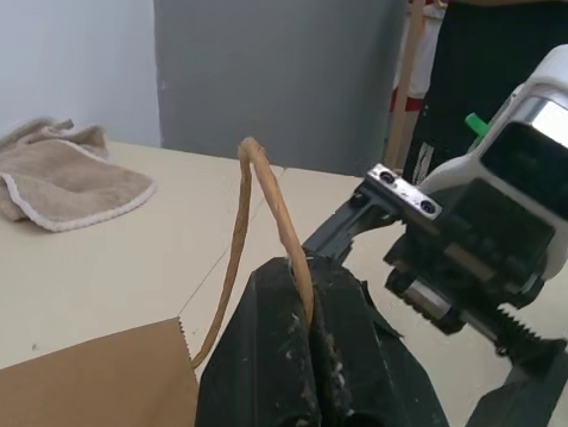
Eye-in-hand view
[request] Are the camera and the surface at (282, 300) separated by more than 4cm?
[reply] yes
[request] Find the distance between the surface at (64, 194) and the camera. Reply in plain English.
[reply] The surface at (64, 194) sits about 54.7cm away.
[request] how much behind the surface at (291, 245) is the surface at (498, 138)
Reply in plain English.
[reply] 6.7cm, approximately.
[request] The surface at (370, 57) closer than the surface at (422, 209)?
[reply] no
